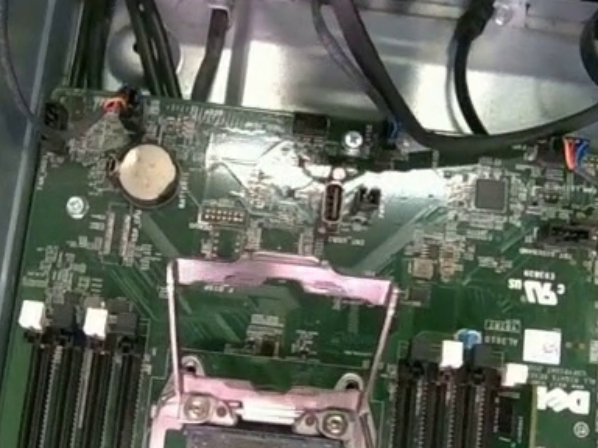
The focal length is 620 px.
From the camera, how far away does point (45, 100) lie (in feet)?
0.734

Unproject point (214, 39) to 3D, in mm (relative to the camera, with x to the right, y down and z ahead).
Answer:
(-34, -72, 251)

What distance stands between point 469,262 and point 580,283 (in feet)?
0.135

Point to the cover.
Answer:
[284, 268]

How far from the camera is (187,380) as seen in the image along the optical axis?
203 mm

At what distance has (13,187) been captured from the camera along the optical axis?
0.209 m

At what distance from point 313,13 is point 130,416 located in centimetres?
15.9

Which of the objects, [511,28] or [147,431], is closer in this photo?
[147,431]

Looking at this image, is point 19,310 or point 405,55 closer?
point 19,310

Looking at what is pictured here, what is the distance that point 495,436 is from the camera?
19.8 centimetres

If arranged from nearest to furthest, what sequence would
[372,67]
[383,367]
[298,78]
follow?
[372,67] → [383,367] → [298,78]

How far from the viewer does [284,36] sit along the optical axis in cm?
25.2

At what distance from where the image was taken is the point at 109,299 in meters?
0.211

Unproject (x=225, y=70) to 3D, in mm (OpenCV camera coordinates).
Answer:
(-29, -60, 249)

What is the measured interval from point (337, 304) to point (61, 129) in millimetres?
113

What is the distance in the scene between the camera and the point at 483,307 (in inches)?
8.60

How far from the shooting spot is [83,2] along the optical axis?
0.251 m

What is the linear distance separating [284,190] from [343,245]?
2.9cm
